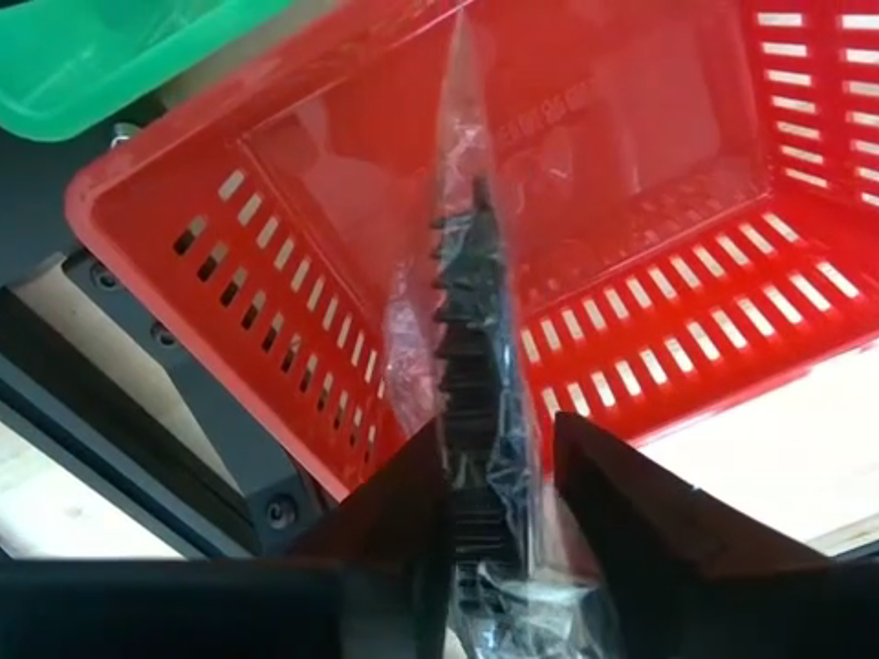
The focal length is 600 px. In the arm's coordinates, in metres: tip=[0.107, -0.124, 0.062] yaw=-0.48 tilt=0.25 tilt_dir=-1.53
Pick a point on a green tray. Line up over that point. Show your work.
Green tray: at (50, 61)
Spot straight below the gripper: (514, 438)
Gap right in the image: about -0.075 m
Gap up in the image: about 0.062 m
Image right, in the arm's axes = (cos(yaw), sin(yaw)) = (cos(-0.48), sin(-0.48)) = (0.887, -0.462)
Image up, in the arm's axes = (-sin(yaw), cos(yaw)) = (0.462, 0.887)
Move = gap right * image right + gap up * image up = -0.075 * (0.887, -0.462) + 0.062 * (0.462, 0.887) = (-0.038, 0.090) m
New position = tip + move = (0.107, -0.124) + (-0.038, 0.090) = (0.069, -0.034) m
Distance to move = sqrt((-0.038)^2 + 0.090^2) = 0.098 m
Lined up before the move (within 0.02 m)? 0.098 >= 0.02, so no
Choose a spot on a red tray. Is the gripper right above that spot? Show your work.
Red tray: at (738, 138)
Spot straight below the gripper: (514, 438)
Gap right in the image: about 0.077 m
Gap up in the image: about 0.033 m
Image right, in the arm's axes = (cos(yaw), sin(yaw)) = (cos(-0.48), sin(-0.48)) = (0.887, -0.462)
Image up, in the arm's axes = (-sin(yaw), cos(yaw)) = (0.462, 0.887)
Move = gap right * image right + gap up * image up = 0.077 * (0.887, -0.462) + 0.033 * (0.462, 0.887) = (0.084, -0.006) m
New position = tip + move = (0.107, -0.124) + (0.084, -0.006) = (0.191, -0.130) m
Distance to move = sqrt(0.084^2 + (-0.006)^2) = 0.084 m
Lined up (within 0.02 m)? 0.084 >= 0.02, so no
